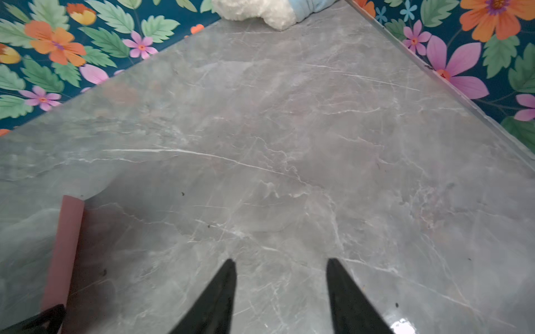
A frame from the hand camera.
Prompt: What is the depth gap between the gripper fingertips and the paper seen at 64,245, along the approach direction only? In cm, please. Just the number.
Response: 10.7

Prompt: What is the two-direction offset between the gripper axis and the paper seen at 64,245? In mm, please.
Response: 275 to the left / 109 down

